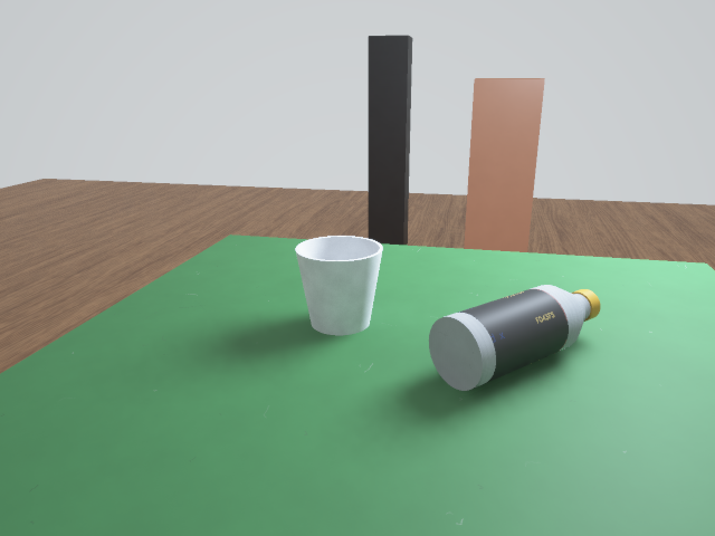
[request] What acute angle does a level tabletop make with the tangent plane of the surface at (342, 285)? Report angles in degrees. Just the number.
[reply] 81
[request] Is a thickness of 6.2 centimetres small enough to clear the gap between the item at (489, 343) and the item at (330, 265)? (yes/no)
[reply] yes
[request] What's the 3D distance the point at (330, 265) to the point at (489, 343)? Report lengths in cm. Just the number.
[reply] 16.5
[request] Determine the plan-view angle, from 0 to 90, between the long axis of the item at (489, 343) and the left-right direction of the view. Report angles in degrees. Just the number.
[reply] 35
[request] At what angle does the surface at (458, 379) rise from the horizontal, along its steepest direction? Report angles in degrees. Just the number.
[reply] 90
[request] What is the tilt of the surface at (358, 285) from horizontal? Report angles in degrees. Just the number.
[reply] 81
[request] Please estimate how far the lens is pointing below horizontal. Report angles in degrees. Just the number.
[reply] 19
